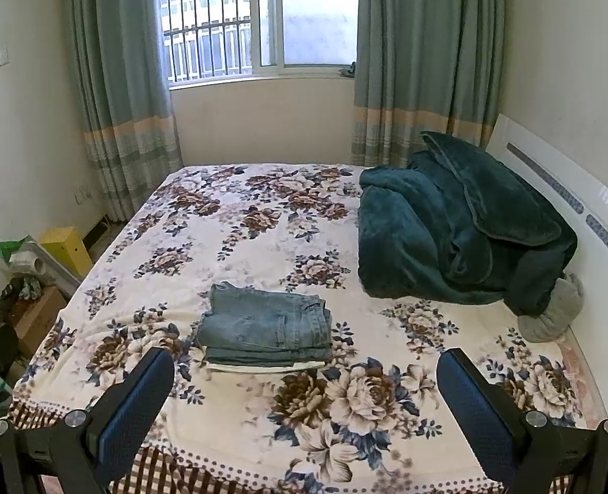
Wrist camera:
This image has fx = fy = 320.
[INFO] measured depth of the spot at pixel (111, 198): 218.0 cm.
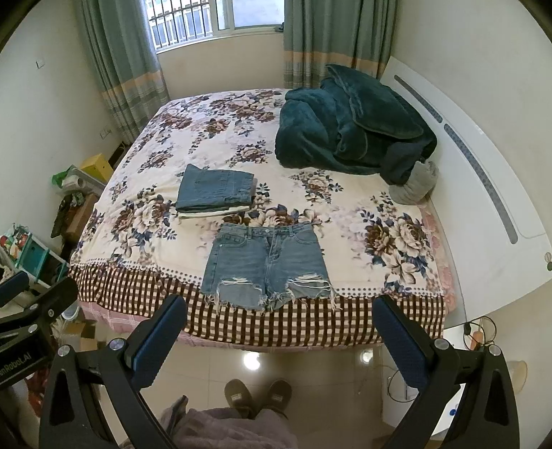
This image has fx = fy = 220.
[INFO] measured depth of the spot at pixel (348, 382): 92.3 cm.
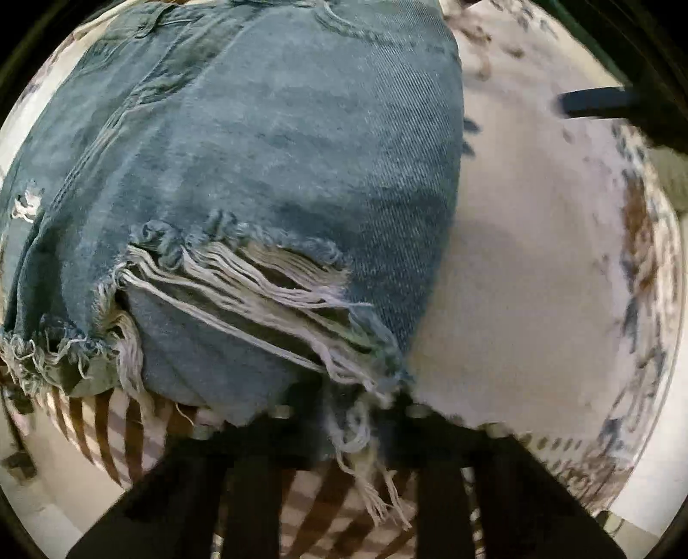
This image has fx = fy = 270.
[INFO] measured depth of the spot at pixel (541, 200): 21.0 cm.
